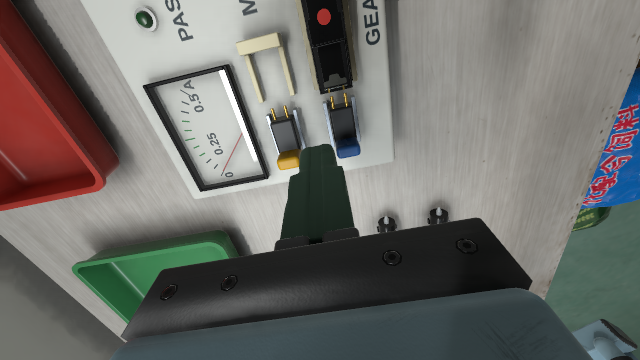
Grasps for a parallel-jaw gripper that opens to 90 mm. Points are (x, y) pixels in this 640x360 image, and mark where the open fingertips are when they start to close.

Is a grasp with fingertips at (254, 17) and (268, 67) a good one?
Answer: Yes

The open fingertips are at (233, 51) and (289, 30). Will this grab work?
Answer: Yes

